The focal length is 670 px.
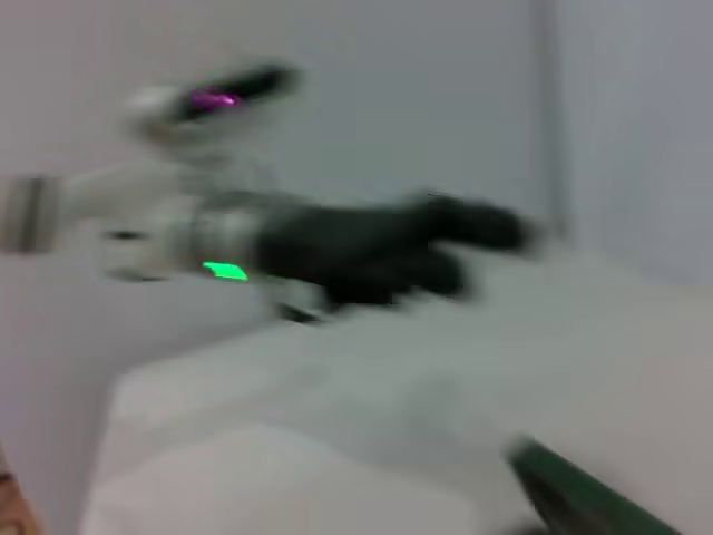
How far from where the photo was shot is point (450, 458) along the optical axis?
53.4cm

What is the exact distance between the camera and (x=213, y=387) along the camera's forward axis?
0.745m

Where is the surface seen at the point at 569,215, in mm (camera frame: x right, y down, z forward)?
(264, -69, 870)

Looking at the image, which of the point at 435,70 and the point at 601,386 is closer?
the point at 601,386

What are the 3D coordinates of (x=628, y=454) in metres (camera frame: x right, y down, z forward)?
(0.195, 0.137, 0.503)

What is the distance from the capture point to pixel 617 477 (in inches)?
18.84

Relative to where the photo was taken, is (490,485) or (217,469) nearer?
(490,485)

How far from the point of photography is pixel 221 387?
0.742 meters

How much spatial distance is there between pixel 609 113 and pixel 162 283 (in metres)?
0.547

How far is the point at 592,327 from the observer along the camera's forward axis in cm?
72.8

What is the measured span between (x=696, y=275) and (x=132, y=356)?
642mm

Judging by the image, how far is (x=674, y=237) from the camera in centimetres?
72.5

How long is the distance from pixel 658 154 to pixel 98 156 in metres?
0.595

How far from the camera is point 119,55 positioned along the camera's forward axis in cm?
71.2

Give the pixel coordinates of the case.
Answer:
(580, 496)

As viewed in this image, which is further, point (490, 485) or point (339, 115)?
point (339, 115)

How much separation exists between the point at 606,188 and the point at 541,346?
0.737ft

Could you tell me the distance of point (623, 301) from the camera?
0.785 metres
